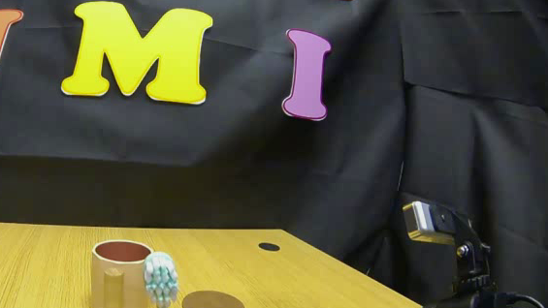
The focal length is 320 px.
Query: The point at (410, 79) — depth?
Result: 92.7 cm
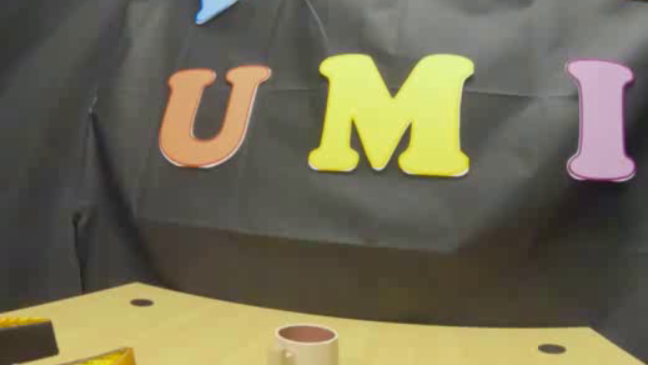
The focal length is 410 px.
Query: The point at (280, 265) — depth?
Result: 89.0 cm
